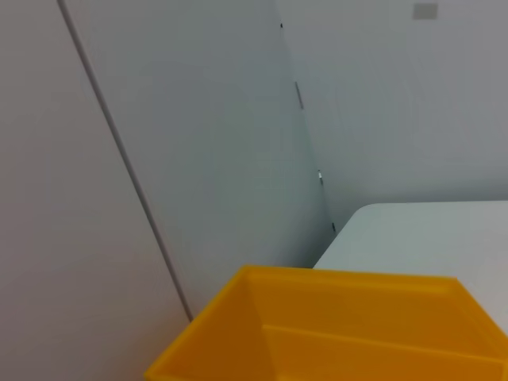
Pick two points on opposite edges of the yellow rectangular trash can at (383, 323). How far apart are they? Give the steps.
Actual span ≈ 21.7 cm
Edge pixels: (191, 323), (494, 323)
Apparent span = 494 - 191 = 303 px
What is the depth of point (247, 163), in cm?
58.5
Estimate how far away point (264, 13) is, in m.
0.660
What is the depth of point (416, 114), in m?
0.676
